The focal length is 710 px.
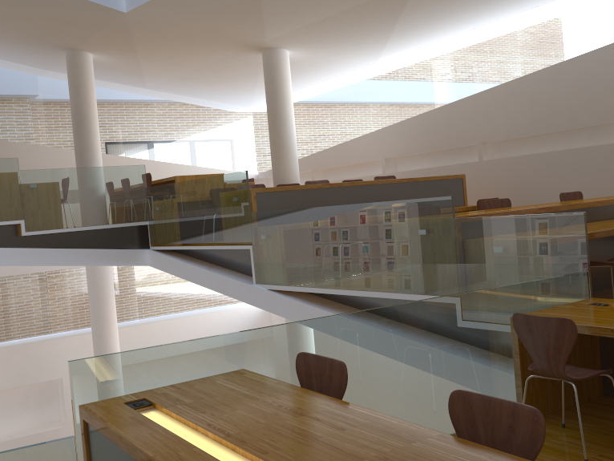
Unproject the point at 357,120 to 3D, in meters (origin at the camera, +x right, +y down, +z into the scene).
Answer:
(0.91, -1.95, 12.59)

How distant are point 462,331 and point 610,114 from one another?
17.8 feet

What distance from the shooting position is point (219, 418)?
2.56m

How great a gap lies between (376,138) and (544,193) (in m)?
3.58

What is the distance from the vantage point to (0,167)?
8.67 m

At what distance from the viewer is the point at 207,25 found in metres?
9.97

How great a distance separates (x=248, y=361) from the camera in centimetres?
338

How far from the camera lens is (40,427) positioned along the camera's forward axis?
1344 centimetres

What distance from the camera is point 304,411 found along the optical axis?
255 cm

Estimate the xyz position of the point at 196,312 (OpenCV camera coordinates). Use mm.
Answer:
(-2327, 1727, 15068)

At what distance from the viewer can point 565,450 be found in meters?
3.56

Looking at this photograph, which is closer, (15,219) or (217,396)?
(217,396)

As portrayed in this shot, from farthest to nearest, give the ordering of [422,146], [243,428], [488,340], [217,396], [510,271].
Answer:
[422,146] → [510,271] → [488,340] → [217,396] → [243,428]

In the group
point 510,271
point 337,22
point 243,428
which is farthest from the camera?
point 337,22

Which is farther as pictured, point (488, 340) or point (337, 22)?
point (337, 22)

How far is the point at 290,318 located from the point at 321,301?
389 mm

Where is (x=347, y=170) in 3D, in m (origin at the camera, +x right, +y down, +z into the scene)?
(0.75, -1.12, 13.17)

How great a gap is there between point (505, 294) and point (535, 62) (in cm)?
602

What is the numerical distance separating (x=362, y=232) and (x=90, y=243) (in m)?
4.74

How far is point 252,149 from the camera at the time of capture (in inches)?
624

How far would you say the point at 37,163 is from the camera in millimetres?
13169

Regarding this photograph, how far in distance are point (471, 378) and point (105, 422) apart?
85.6 inches

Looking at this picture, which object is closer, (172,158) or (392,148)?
(392,148)
